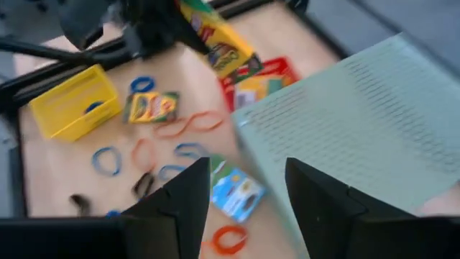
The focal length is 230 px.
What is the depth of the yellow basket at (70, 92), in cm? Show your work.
Actual span: about 12.0 cm
Edges: (62, 83), (89, 131)
Span in pixels = sqrt((89 - 62)^2 + (131 - 83)^2) = 55 px
Distance from the camera = focal length * actual span / span in pixels = 230 * 12.0 / 55 = 50.2 cm
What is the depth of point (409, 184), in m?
0.28
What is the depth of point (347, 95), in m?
0.34
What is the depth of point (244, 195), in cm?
39.2
